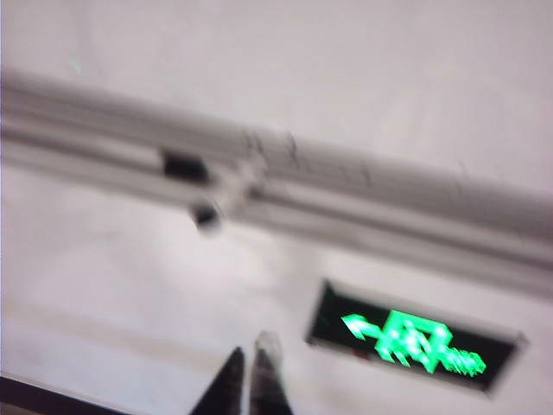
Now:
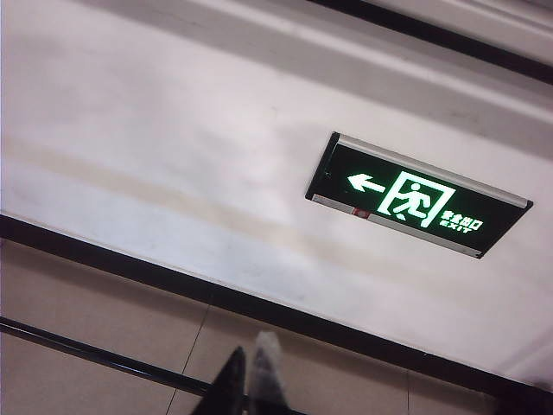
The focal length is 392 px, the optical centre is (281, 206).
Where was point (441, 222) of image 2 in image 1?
[445, 367]
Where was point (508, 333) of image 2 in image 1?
out of view
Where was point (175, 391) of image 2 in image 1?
out of view
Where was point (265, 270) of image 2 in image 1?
out of view
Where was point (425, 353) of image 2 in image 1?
out of view
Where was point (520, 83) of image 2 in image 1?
[485, 234]
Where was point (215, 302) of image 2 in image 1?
out of view
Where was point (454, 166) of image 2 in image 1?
[444, 308]
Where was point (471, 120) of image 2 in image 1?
[449, 267]
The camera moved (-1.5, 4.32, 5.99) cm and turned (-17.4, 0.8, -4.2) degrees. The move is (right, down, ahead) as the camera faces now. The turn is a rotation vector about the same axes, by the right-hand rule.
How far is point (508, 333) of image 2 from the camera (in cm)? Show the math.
Same point in image 1: out of view, so can't triangulate
Estimated depth ≈ 78.0 cm
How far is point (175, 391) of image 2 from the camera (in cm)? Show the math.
Same point in image 1: out of view, so can't triangulate
Estimated depth ≈ 74.4 cm
